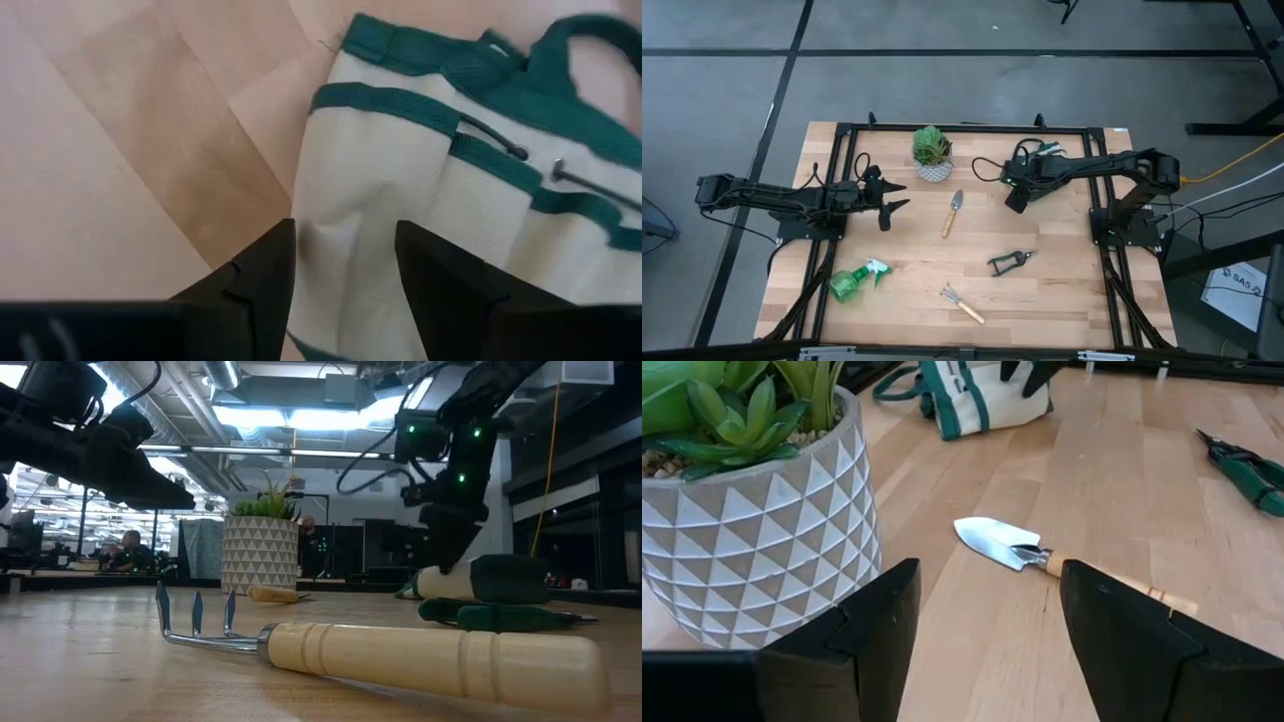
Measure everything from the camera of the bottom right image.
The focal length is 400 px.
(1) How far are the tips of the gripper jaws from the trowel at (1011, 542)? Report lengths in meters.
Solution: 0.195
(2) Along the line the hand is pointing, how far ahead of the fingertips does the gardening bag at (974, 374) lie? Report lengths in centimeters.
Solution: 35.9
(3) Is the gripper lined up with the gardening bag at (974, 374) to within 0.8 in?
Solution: No.
